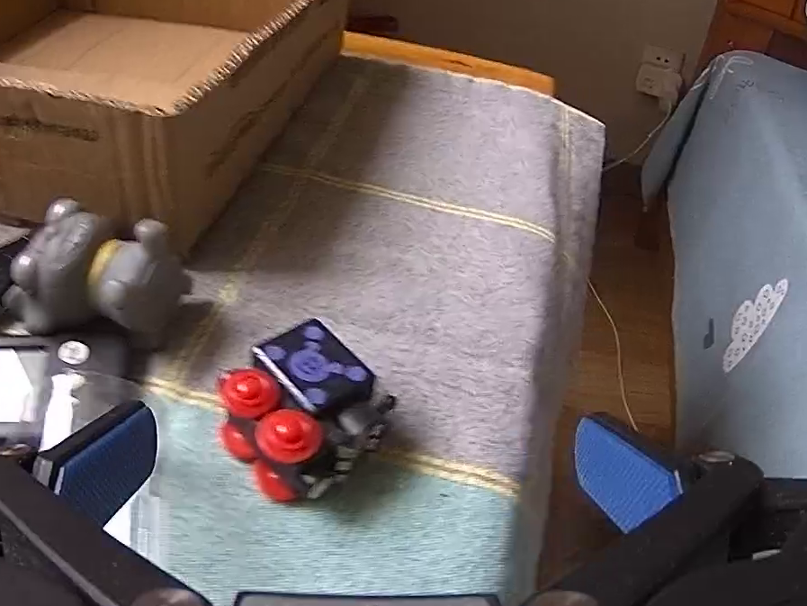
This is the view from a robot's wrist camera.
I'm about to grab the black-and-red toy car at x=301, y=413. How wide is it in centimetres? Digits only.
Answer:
5.4
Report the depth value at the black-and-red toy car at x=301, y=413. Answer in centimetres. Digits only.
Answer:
21.1
